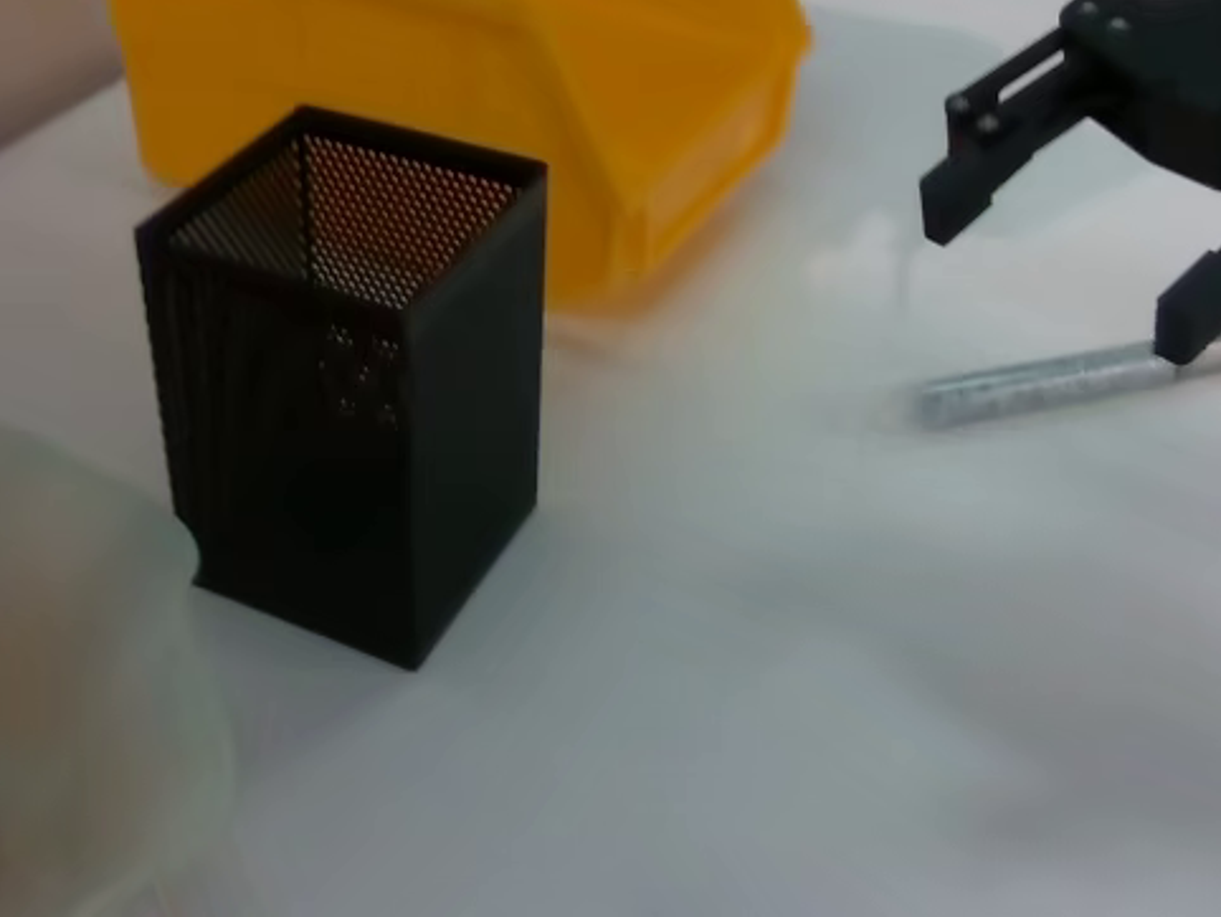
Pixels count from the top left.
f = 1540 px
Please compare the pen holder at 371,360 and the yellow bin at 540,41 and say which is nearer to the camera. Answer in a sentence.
Comparing the pen holder at 371,360 and the yellow bin at 540,41, the smaller distance from the camera belongs to the pen holder.

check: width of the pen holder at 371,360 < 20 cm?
Yes.

